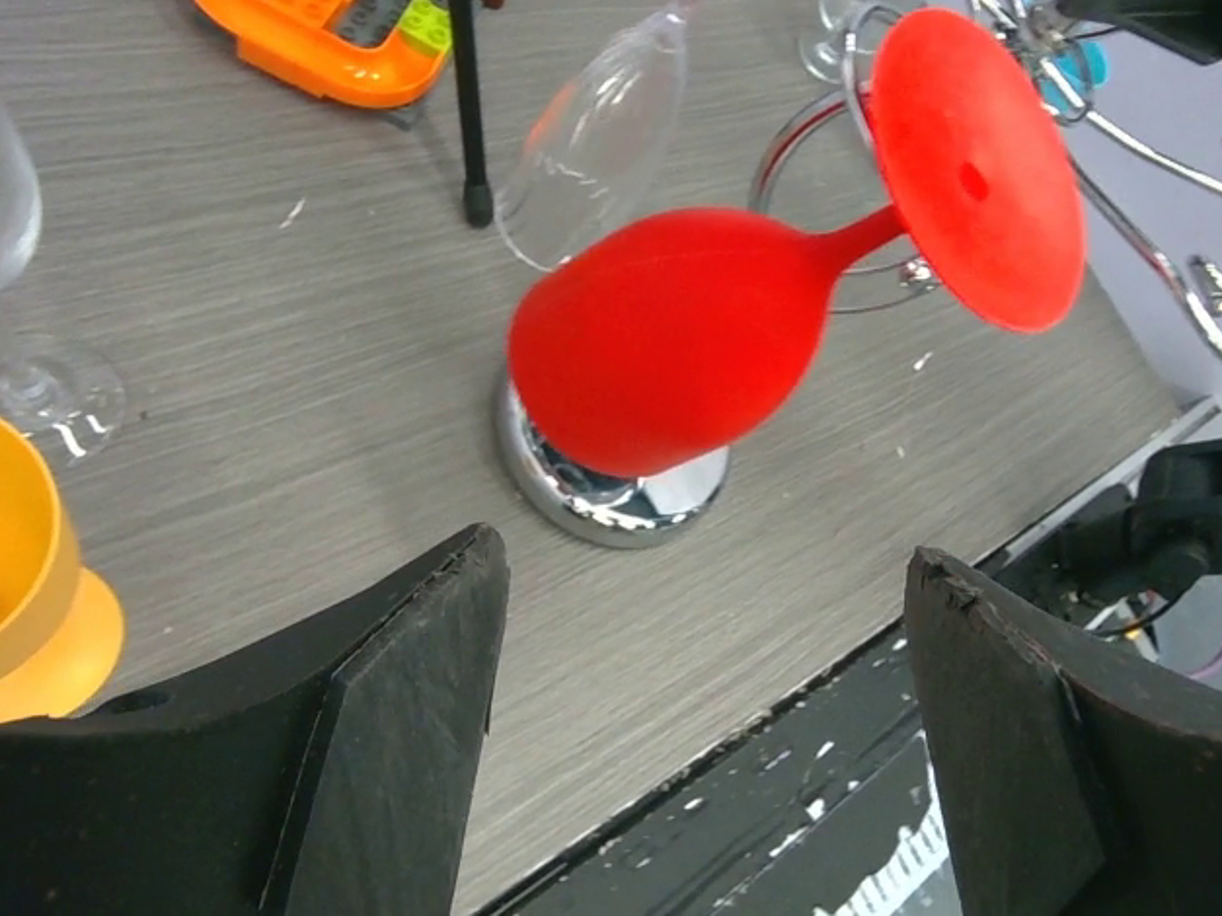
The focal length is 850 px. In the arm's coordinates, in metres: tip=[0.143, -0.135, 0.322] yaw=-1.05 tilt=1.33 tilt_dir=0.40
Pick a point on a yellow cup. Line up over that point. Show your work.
Yellow cup: pixel (4, 564)
Where the gripper would land: (420, 728)
Error right in the picture ≈ -0.154 m
Error up in the picture ≈ 0.034 m
Picture right, in the arm's axes = (cos(yaw), sin(yaw)) = (cos(-1.05), sin(-1.05)) = (0.498, -0.867)
Picture up, in the arm's axes = (-sin(yaw), cos(yaw)) = (0.867, 0.498)
Move = error right * picture right + error up * picture up = -0.154 * (0.498, -0.867) + 0.034 * (0.867, 0.498) = (-0.047, 0.150) m
Target = tip + move = (0.143, -0.135) + (-0.047, 0.150) = (0.096, 0.015) m
Distance to move = sqrt((-0.047)^2 + 0.150^2) = 0.157 m
Lined up to begin with (within 0.02 m)? 0.157 >= 0.02, so no
